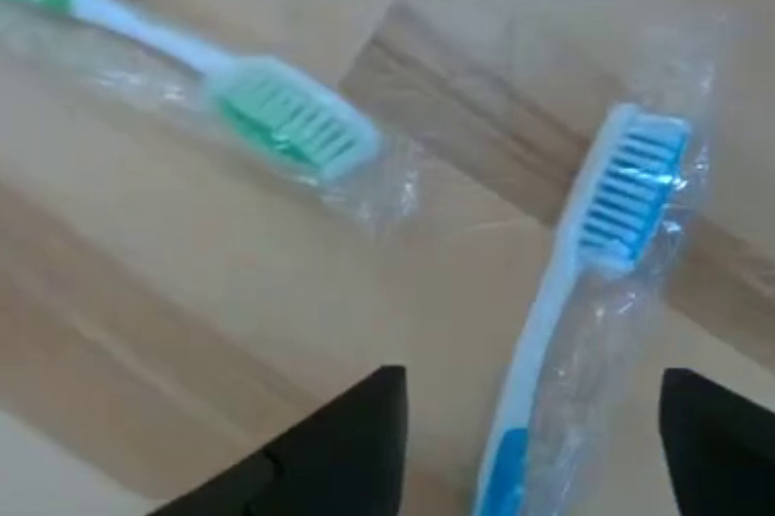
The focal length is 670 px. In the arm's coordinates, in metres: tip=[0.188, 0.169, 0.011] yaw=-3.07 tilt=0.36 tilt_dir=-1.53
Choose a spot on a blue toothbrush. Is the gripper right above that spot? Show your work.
Blue toothbrush: pixel (605, 260)
Going straight down, the gripper lands at: (522, 375)
Gap right in the picture ≈ 0.015 m
Gap up in the picture ≈ 0.023 m
Picture right, in the arm's axes = (cos(yaw), sin(yaw)) = (cos(-3.07), sin(-3.07)) = (-0.997, -0.072)
Picture up, in the arm's axes = (-sin(yaw), cos(yaw)) = (0.072, -0.997)
Move = gap right × picture right + gap up × picture up = 0.015 × (-0.997, -0.072) + 0.023 × (0.072, -0.997) = (-0.013, -0.024) m
Target = tip + move = (0.188, 0.169) + (-0.013, -0.024) = (0.175, 0.145) m
Distance to move = √((-0.013)² + (-0.024)²) = 0.027 m
Lined up (within 0.02 m)? 0.027 ≥ 0.02, so no
